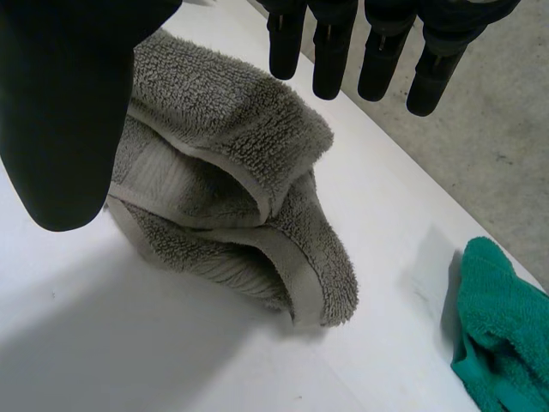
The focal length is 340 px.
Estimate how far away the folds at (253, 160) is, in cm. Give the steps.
Real size ~ 11.6 cm
Edges: (204, 277), (285, 85)
Size in pixels = sqrt((285 - 204)**2 + (277 - 85)**2) = 208 px
Distance = focal length * real size / size in pixels = 340 * 11.6 / 208 = 19.0 cm
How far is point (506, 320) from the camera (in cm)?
26.1
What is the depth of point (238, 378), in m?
0.173
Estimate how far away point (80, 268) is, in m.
0.163
